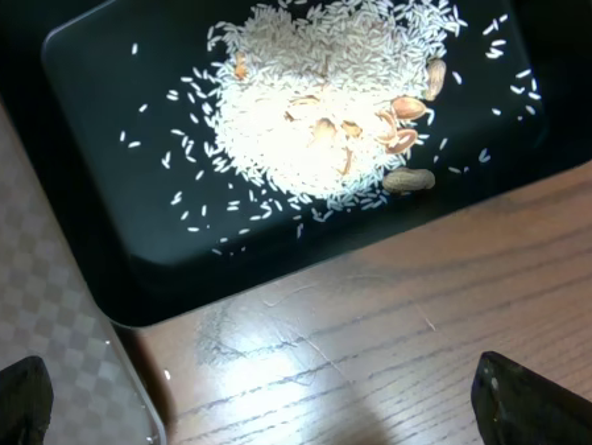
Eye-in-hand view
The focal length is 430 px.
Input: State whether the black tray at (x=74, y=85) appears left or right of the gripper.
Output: That's left.
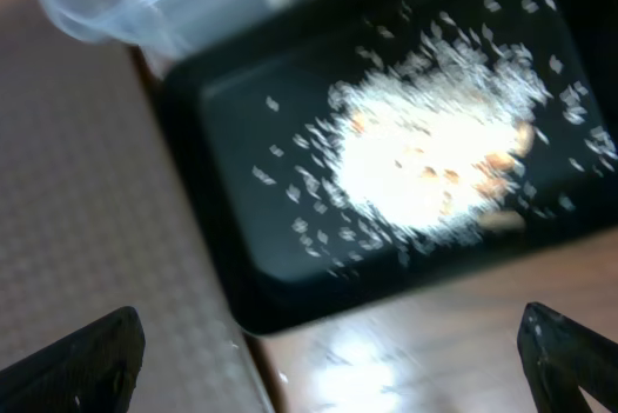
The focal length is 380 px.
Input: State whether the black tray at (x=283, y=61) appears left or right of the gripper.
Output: That's left.
